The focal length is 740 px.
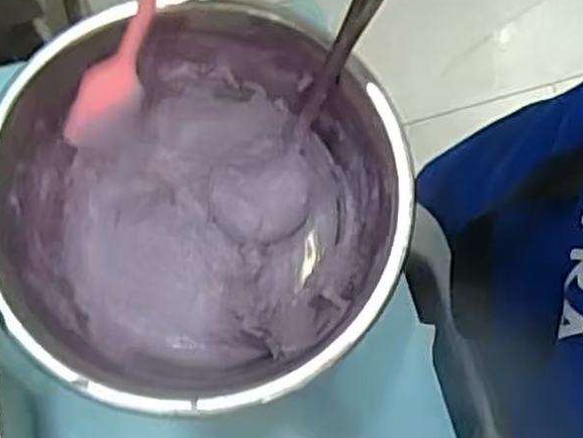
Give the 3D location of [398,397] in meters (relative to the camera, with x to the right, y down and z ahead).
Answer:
(0.078, 0.130, 0.535)

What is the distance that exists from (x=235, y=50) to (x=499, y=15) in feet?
3.712

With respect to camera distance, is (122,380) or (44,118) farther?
(44,118)

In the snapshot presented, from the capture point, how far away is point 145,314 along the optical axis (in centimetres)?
53.5

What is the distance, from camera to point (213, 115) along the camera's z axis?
0.578m

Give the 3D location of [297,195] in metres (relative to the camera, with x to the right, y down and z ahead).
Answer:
(0.004, -0.016, 0.535)

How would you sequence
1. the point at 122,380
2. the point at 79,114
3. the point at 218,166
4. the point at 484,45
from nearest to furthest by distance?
the point at 122,380, the point at 79,114, the point at 218,166, the point at 484,45

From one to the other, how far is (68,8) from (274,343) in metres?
1.073

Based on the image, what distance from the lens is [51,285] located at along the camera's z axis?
1.667ft

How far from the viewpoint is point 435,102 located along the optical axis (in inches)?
58.32

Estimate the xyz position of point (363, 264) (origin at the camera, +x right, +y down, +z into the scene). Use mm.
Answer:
(48, 30, 494)

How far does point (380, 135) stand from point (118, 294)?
21.9 cm

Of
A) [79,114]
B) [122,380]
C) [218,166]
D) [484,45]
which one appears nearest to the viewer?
[122,380]

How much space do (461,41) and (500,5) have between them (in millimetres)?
111

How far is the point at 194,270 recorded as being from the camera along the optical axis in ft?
1.797

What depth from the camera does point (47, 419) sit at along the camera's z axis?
18.90 inches

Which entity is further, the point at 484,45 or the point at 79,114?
the point at 484,45

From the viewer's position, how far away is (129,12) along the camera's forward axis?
1.650 feet

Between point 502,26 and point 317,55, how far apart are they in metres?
1.122

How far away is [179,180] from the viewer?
566mm

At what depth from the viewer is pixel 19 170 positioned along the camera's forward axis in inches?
19.47

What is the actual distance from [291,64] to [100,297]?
213 mm

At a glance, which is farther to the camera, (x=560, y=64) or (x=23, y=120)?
(x=560, y=64)
